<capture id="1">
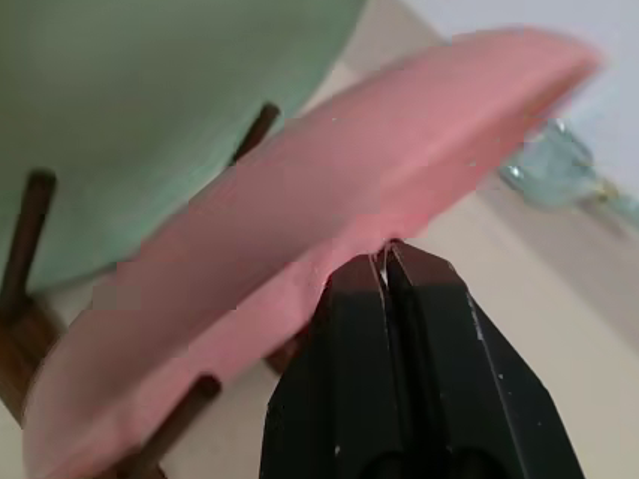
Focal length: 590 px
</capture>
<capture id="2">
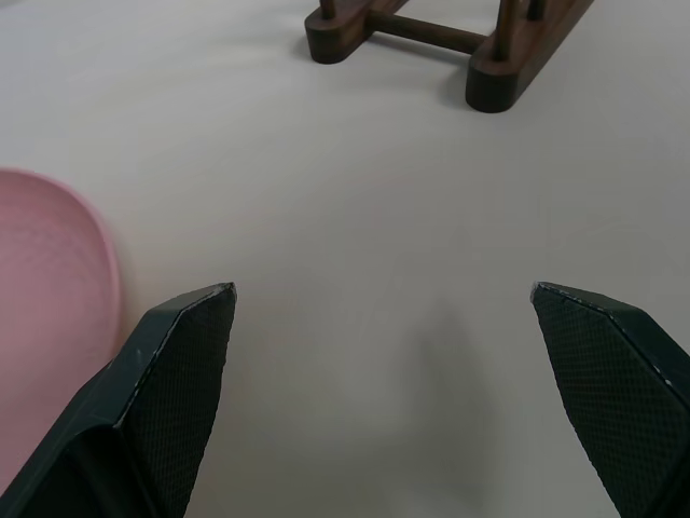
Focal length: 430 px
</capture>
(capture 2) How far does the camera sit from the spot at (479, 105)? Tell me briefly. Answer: That's 21.6 centimetres.
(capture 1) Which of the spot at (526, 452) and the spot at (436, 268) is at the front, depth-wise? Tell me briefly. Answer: The spot at (526, 452) is nearer.
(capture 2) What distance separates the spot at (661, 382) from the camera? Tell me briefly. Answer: Roughly 6.1 centimetres.
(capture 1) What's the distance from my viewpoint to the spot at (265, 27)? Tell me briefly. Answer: About 21.8 centimetres.
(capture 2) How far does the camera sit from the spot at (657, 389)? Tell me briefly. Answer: Maybe 6.2 centimetres.
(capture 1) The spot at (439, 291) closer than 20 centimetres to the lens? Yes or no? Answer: Yes
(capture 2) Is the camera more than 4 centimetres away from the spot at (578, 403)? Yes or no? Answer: Yes
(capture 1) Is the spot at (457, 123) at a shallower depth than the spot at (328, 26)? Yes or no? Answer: Yes
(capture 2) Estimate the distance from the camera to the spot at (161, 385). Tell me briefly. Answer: I'd estimate 6.4 centimetres.
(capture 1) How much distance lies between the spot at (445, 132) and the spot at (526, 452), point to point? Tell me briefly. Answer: Straight line: 5.7 centimetres.
